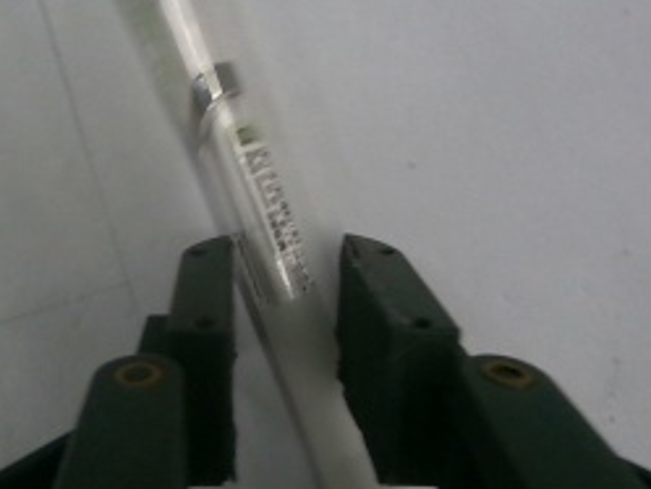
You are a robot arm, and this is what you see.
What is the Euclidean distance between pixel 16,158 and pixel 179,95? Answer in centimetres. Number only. 3.4
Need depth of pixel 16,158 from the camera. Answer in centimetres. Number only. 10.3
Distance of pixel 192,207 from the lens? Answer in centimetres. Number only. 10.8
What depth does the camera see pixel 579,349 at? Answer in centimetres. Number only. 12.0
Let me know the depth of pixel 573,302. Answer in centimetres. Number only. 12.1
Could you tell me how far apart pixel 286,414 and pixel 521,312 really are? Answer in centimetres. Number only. 5.1
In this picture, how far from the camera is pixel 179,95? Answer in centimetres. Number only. 10.9
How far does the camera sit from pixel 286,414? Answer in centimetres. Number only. 10.5
